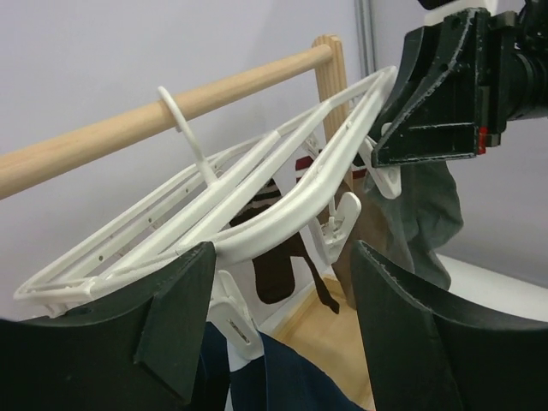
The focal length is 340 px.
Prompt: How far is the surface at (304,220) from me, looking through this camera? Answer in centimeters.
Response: Roughly 17.0 centimeters

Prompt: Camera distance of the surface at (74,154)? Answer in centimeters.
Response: Roughly 26.3 centimeters

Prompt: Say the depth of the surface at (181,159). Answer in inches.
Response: Roughly 22.9 inches

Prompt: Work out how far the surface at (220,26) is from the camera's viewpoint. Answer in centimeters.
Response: Roughly 57.5 centimeters

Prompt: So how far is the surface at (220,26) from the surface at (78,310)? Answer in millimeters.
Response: Roughly 603 millimeters

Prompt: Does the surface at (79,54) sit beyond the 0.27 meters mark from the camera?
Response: Yep

